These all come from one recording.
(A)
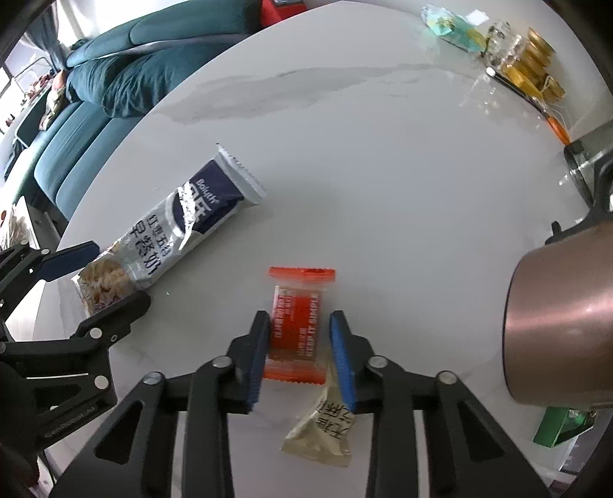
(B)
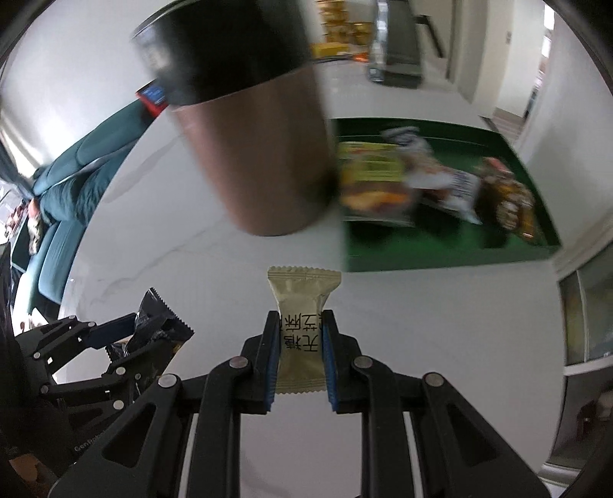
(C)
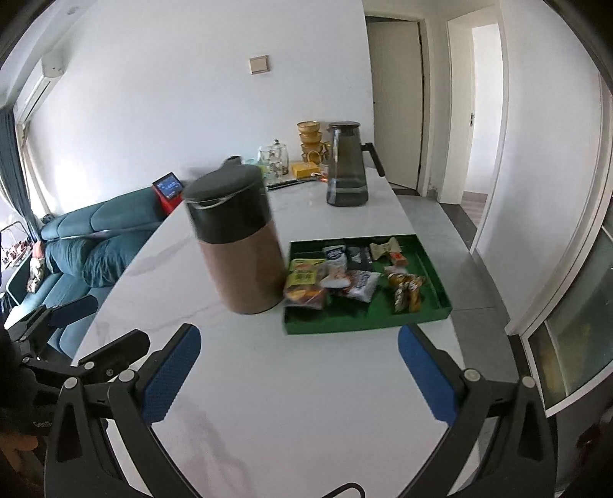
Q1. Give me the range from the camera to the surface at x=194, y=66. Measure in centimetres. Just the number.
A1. 75.7

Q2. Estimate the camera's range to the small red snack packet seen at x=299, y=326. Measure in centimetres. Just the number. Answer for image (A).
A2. 11.2

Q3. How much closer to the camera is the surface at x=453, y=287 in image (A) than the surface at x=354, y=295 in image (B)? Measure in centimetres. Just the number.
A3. 8.2

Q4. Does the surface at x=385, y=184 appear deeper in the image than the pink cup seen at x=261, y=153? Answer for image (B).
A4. Yes.

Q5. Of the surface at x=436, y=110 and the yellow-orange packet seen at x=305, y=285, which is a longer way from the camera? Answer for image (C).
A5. surface at x=436, y=110

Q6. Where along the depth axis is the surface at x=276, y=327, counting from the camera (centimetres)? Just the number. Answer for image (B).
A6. 9.9

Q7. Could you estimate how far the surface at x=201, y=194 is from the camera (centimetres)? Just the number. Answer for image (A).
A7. 12.4

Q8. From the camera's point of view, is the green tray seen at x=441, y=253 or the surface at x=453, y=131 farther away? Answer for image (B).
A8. surface at x=453, y=131

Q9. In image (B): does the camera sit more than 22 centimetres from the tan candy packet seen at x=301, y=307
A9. No.

